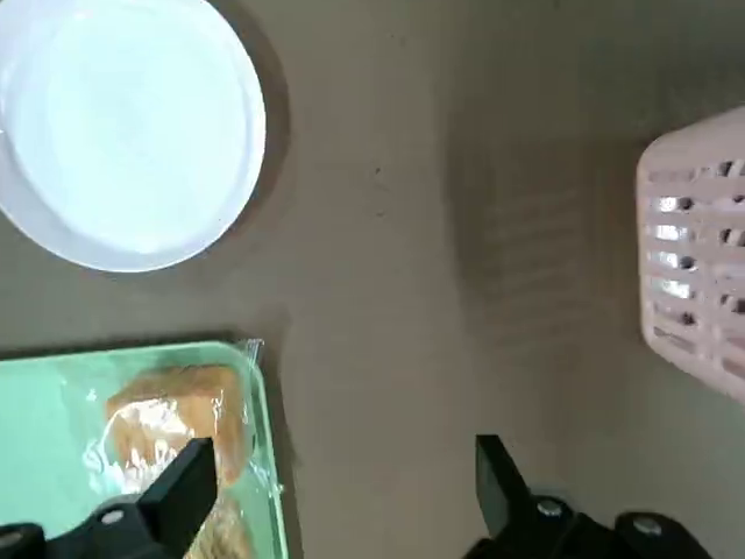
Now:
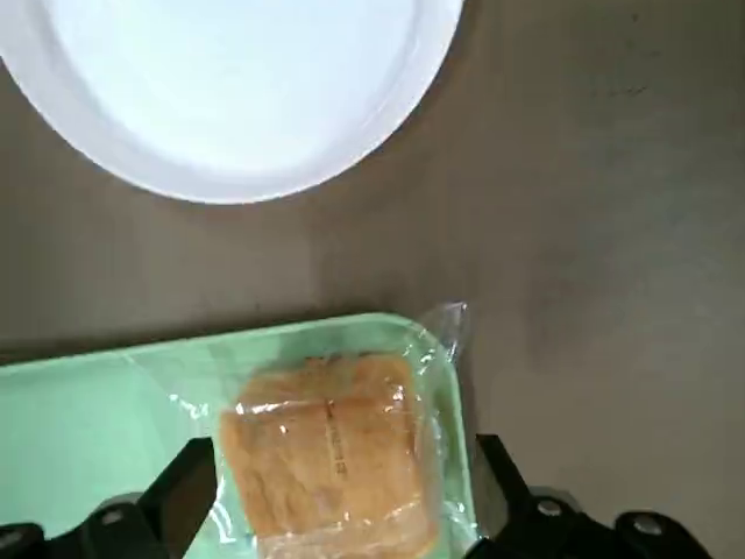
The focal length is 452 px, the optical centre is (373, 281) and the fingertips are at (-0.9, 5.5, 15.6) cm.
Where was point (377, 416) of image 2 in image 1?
[206, 405]
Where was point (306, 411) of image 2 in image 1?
[164, 398]
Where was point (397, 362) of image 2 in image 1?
[227, 371]
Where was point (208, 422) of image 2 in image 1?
[101, 403]
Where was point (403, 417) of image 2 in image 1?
[223, 403]
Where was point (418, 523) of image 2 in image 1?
[225, 465]
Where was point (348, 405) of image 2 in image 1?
[191, 398]
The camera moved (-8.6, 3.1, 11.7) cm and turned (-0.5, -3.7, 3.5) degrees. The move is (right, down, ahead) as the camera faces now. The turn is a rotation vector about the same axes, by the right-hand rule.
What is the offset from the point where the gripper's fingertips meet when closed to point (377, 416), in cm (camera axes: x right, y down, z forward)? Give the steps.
Match in image 1: (206, 405)
Lens distortion: small
With the camera's turn undone = (206, 405) rotated by (0.5, 3.7, -3.5) degrees = (246, 407)
Parallax in x = 246 − 377 = -131 px
Pixels from centre = 246 − 373 = -127 px
Depth = (focal length × move right − pixels from centre × move ahead) ÷ parallax = (452 × (-8.6) − (-127) × 11.7) ÷ (-131) = (-3887.2 − (-1485.9)) ÷ (-131) = -2401.3 ÷ (-131) = 18.3 cm
Right of the camera = (x − centre x) × depth ÷ focal length = (377 − 373) × 18.3 ÷ 452 = 0.2 cm
Down from the camera = (y − centre y) × depth ÷ focal length = (416 − 281) × 18.3 ÷ 452 = 5.5 cm
Offset = (right, down, depth) − fingertips = (0.2, 5.5, 18.3) − (-0.9, 5.5, 15.6) = (1.1, 0.0, 2.7) cm
Between the fingers? no
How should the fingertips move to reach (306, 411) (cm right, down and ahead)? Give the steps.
Match in image 1: (164, 398)
Lens distortion: small
With the camera's turn undone = (164, 398) rotated by (0.5, 3.7, -3.5) degrees = (206, 402)
Parallax in x = 206 − 306 = -100 px
Pixels from centre = 206 − 373 = -167 px
Depth = (focal length × move right − pixels from centre × move ahead) ÷ parallax = (452 × (-8.6) − (-167) × 11.7) ÷ (-100) = (-3887.2 − (-1953.9)) ÷ (-100) = -1933.3 ÷ (-100) = 19.3 cm
Right of the camera = (x − centre x) × depth ÷ focal length = (306 − 373) × 19.3 ÷ 452 = -2.9 cm
Down from the camera = (y − centre y) × depth ÷ focal length = (411 − 281) × 19.3 ÷ 452 = 5.6 cm
Offset = (right, down, depth) − fingertips = (-2.9, 5.6, 19.3) − (-0.9, 5.5, 15.6) = (-2.0, 0.1, 3.7) cm
Between the fingers? no
